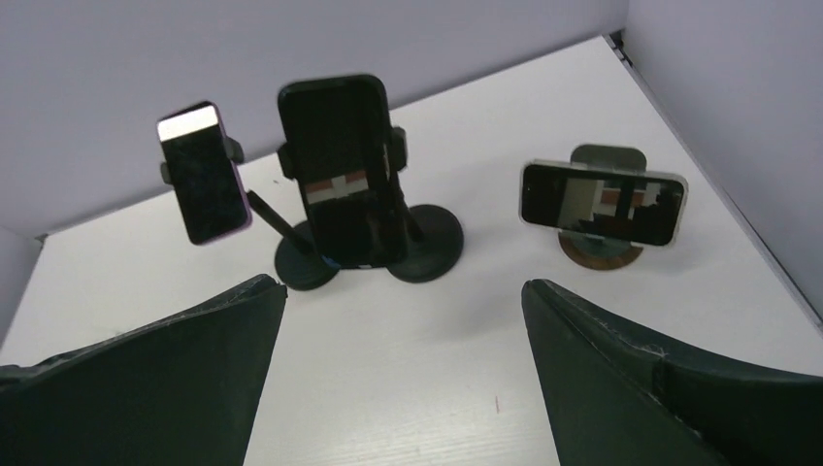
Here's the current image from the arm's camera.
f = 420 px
nearer the camera, the phone stand at pixel [433, 223] or the clamp stand at pixel [598, 252]: clamp stand
the dark phone at pixel [335, 107] range from camera (inches): 10.9
object width the dark phone at pixel [335, 107] (inches): 2.7
